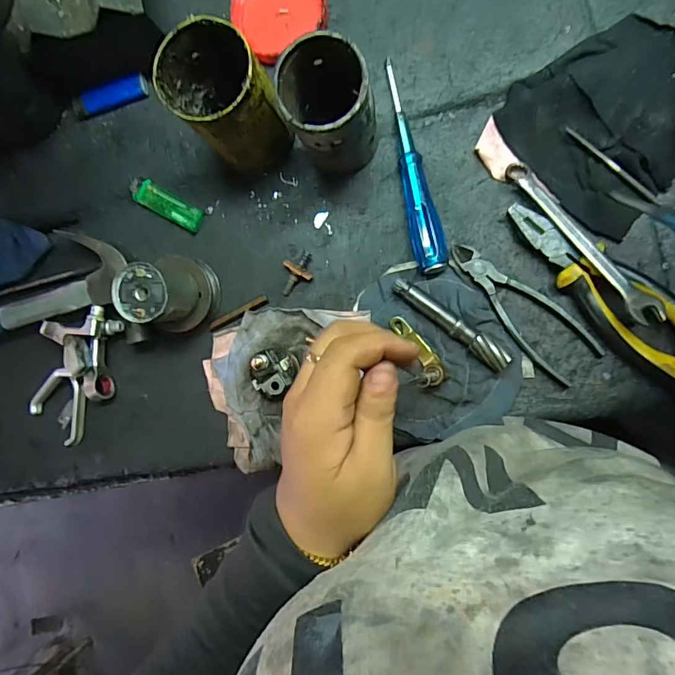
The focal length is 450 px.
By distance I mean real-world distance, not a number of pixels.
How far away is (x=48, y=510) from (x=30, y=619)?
0.41 meters

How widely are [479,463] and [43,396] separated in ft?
1.47

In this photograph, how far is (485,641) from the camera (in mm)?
143

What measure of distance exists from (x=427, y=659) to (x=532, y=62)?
44.2 cm

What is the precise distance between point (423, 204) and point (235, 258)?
0.19 m

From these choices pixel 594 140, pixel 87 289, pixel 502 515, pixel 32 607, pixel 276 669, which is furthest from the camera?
pixel 32 607

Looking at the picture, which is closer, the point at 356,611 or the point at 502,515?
the point at 356,611

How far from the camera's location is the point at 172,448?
0.46 m

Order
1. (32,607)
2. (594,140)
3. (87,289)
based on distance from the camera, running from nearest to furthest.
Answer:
(594,140) < (87,289) < (32,607)

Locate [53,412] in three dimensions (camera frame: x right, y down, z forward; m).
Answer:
(-0.304, 0.080, 0.488)

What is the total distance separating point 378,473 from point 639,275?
0.951ft

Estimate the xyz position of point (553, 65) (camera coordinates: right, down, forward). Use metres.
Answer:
(0.184, -0.232, 0.378)

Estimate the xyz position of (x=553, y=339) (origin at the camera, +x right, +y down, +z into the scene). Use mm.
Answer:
(186, 1, 385)

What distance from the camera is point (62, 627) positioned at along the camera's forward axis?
145.3 cm

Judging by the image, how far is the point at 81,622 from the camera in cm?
146.8

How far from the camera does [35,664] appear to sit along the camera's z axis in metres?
1.30

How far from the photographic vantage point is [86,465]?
19.06 inches

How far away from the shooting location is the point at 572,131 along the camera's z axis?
1.227ft

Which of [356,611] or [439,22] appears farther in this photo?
[439,22]

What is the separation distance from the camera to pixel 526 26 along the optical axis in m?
0.39

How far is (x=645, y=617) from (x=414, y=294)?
0.29 metres

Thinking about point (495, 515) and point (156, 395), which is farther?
point (156, 395)

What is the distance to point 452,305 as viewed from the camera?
0.40 m
